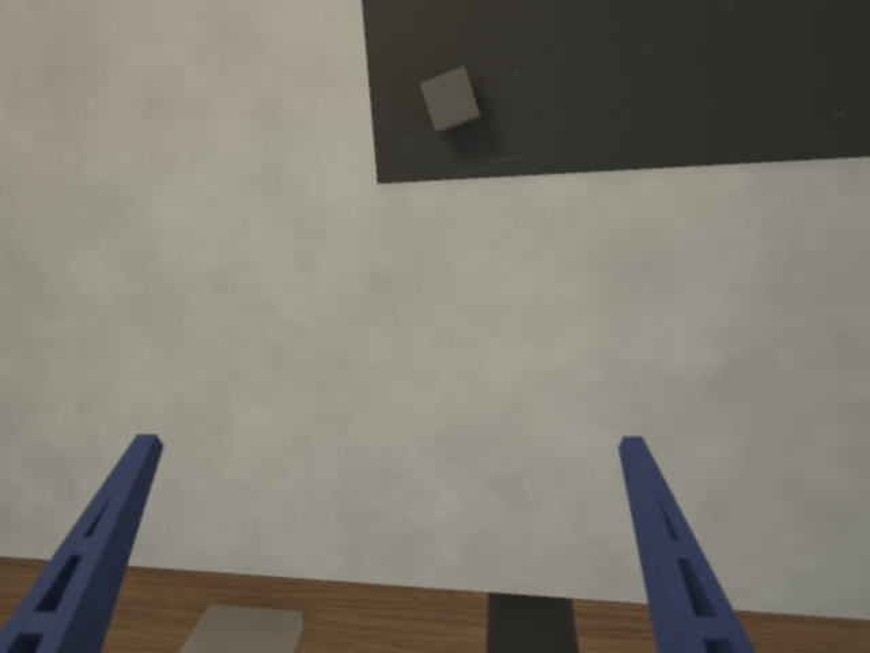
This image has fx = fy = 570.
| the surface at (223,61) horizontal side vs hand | Left. |
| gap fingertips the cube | 232mm. |
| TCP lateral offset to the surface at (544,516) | 84mm to the right. |
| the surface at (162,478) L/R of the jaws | Left. |
